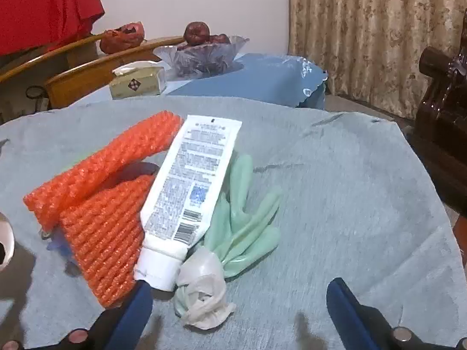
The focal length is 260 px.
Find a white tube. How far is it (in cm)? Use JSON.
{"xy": [192, 193], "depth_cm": 17.4}
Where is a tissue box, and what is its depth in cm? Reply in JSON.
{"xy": [139, 82], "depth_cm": 49.2}
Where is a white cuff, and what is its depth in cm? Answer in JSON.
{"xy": [205, 292], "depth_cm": 13.7}
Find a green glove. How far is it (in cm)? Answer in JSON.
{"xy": [244, 223], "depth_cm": 17.3}
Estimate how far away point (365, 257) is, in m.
0.172
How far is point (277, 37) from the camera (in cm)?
201.8
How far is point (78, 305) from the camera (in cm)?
15.8
